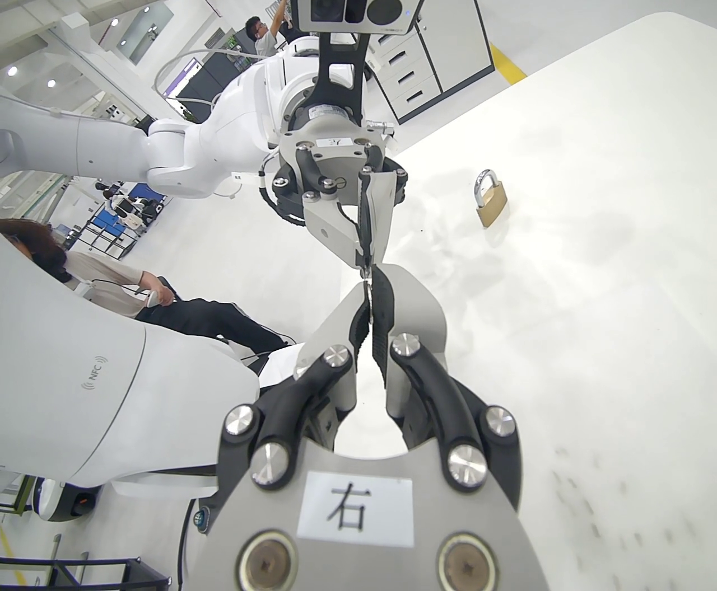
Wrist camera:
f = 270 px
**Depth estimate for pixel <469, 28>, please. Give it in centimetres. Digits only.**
160.0

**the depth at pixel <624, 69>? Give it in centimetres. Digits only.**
32.3

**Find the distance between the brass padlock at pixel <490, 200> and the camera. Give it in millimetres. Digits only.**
310

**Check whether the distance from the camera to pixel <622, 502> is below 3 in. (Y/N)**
N

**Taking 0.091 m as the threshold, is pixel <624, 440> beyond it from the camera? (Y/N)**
Y

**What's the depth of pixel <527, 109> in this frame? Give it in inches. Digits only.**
15.4

